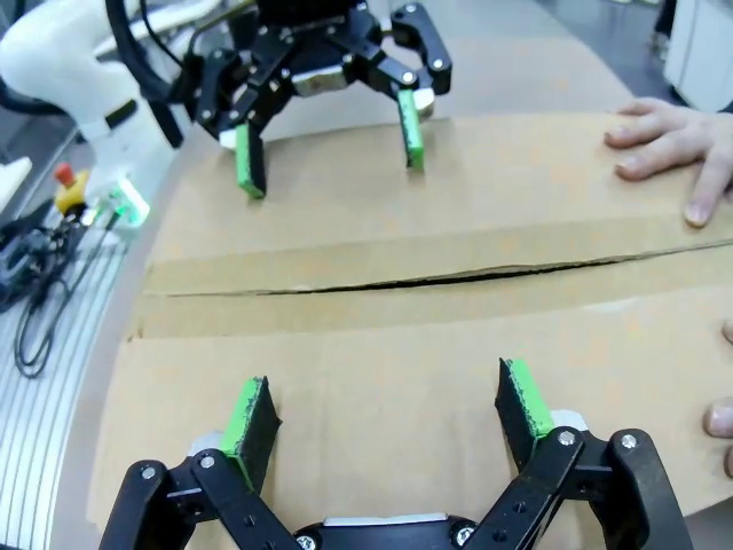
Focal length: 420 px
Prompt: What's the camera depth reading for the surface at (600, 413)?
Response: 13.6cm

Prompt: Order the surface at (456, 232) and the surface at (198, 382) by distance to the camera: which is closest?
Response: the surface at (198, 382)

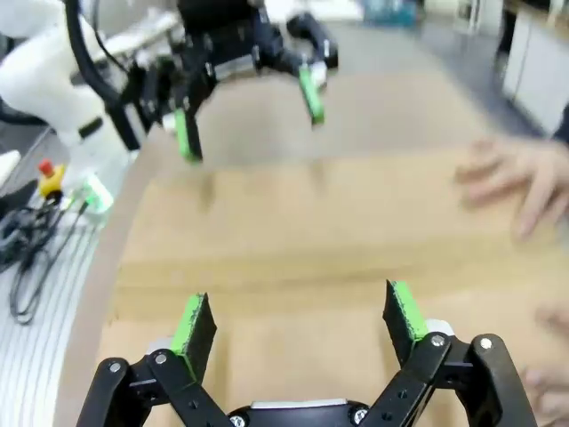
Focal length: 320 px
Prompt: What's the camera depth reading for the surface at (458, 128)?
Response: 45.6cm

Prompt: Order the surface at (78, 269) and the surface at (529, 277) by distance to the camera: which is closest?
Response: the surface at (529, 277)

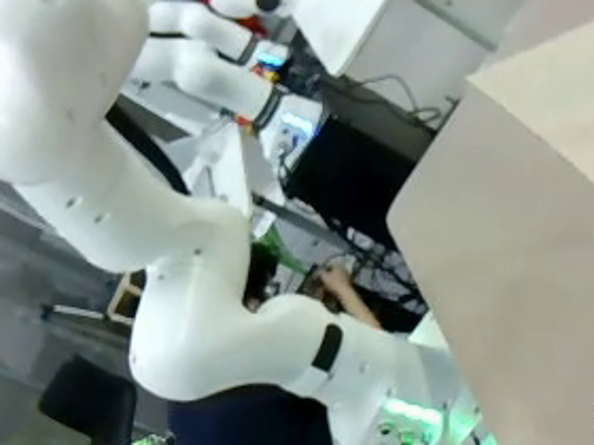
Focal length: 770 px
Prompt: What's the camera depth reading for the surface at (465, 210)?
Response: 80.1cm

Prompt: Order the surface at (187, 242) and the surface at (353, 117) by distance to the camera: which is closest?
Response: the surface at (187, 242)

